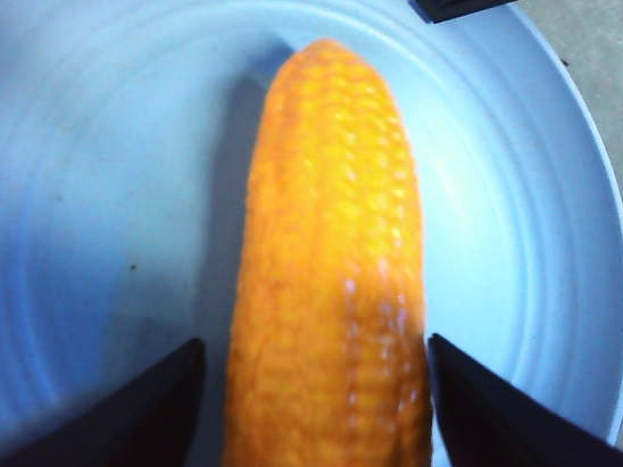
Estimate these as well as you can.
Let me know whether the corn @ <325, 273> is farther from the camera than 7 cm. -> Yes.
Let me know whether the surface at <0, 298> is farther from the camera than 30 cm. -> No.
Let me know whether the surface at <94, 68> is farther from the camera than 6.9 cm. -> Yes.
